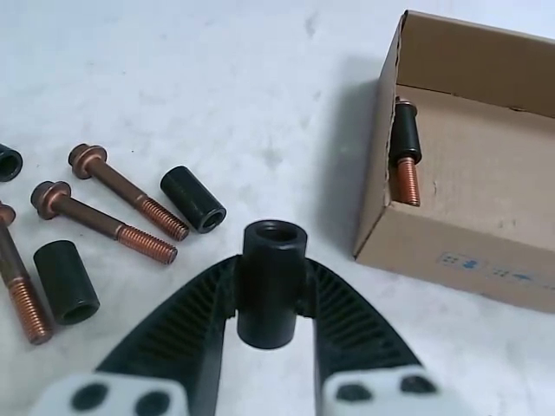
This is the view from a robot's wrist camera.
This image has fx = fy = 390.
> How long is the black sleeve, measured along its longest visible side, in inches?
1.6 inches
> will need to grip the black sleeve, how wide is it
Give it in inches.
1.0 inches
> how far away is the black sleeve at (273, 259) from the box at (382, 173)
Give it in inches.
2.8 inches
